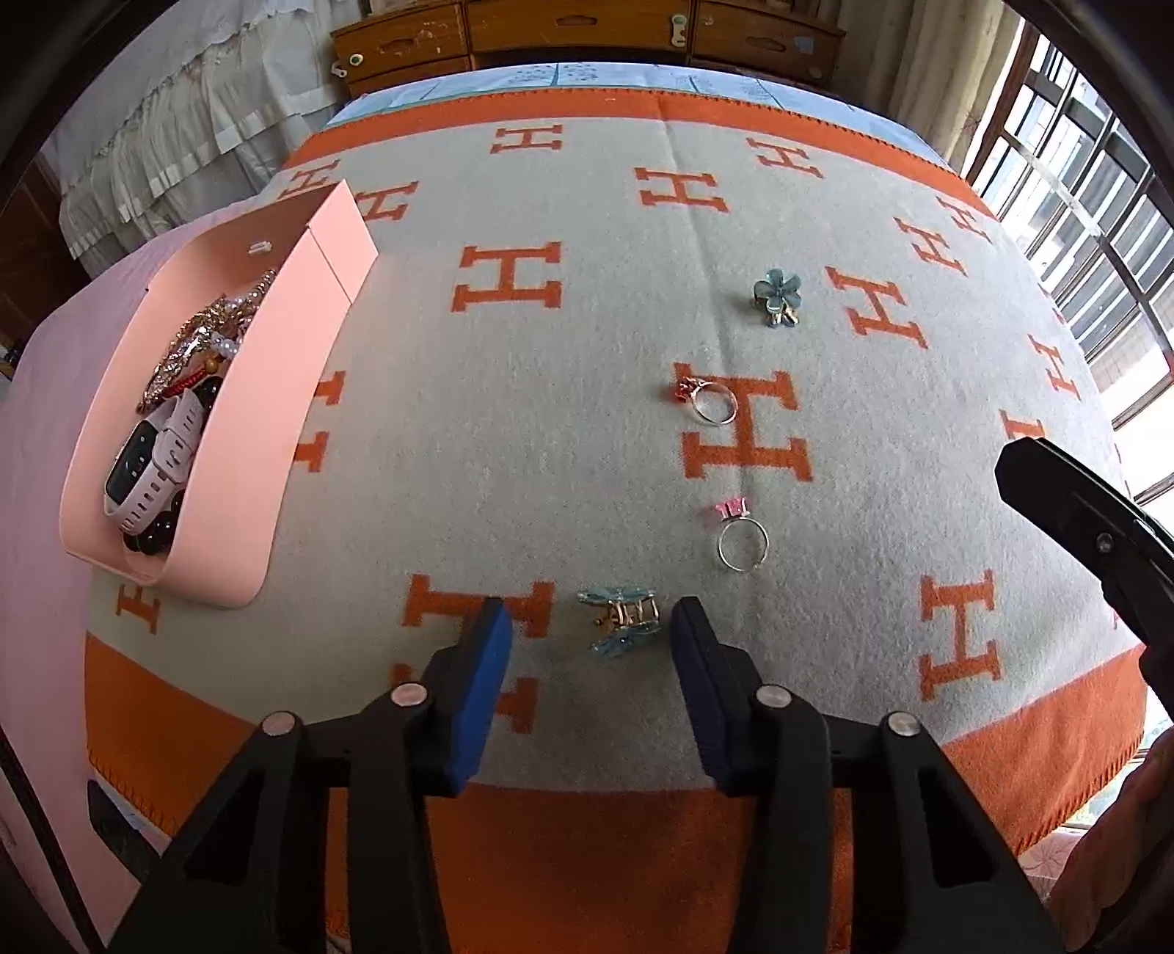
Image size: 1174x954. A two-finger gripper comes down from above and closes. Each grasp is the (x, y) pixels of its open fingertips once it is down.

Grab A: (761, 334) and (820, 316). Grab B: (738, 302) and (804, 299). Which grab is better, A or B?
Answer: B

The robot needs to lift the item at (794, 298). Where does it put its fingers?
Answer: [[730, 280], [815, 321]]

